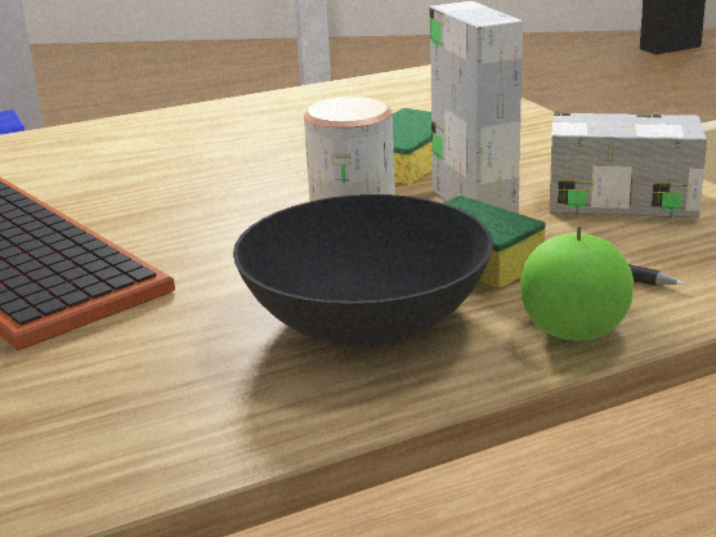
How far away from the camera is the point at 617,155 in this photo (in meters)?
0.899

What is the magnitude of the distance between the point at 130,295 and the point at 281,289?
0.116m

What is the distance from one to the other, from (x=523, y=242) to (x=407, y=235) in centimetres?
9.0

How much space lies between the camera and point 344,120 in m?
0.845

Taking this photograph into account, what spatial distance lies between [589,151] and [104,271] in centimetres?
41.8

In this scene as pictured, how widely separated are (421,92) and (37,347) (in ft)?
2.212

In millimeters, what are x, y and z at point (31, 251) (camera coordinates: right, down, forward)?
(-267, -14, 867)

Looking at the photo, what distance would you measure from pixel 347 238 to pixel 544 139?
1.217 feet

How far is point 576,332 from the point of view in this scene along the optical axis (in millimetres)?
703

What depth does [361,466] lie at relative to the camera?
2.068 feet

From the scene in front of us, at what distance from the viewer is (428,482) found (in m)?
1.652

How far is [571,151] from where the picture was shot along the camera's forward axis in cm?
90.5

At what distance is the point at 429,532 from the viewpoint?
1.546 meters

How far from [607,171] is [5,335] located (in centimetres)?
50.9

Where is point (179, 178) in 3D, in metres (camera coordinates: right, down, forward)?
(-0.178, -0.090, 1.055)

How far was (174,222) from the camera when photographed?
954 millimetres

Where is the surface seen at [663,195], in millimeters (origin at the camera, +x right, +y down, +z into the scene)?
(267, -64, 907)

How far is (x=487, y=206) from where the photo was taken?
85.6 centimetres
